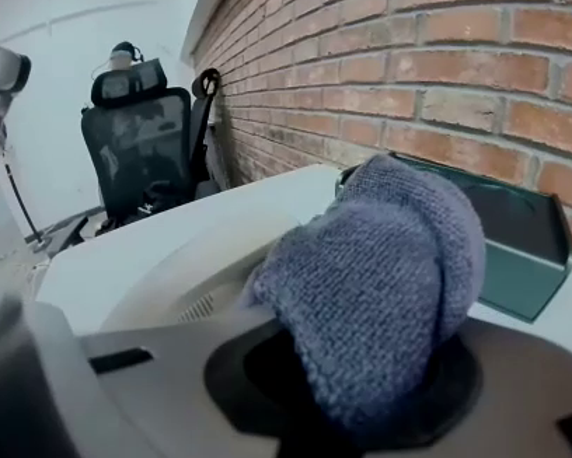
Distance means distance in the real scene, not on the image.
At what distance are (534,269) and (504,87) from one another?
8.42 inches

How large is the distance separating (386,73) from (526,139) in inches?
9.33

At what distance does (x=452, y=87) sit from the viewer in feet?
0.588

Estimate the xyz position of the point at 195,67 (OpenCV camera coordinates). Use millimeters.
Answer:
(-1046, -1581, 1843)

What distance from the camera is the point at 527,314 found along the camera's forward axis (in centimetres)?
10.5

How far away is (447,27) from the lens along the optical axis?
141 millimetres

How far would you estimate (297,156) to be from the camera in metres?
0.613

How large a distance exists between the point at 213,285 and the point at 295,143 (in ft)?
1.807

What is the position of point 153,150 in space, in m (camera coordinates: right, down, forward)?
(-0.599, -0.314, 0.875)

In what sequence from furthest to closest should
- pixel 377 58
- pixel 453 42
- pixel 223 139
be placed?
pixel 223 139 → pixel 377 58 → pixel 453 42

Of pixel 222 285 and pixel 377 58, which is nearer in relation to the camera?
pixel 222 285

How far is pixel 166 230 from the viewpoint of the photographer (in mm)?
348

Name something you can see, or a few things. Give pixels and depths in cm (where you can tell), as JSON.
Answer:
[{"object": "knitted cloth", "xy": [377, 280]}, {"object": "chair", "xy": [142, 146]}, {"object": "dark box", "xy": [518, 229], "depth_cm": 11.6}]

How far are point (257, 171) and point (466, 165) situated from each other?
0.906 meters

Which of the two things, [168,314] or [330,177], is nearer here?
[168,314]

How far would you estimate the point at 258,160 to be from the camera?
93.6cm

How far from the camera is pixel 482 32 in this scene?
109 mm

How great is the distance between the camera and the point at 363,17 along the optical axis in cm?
23.7
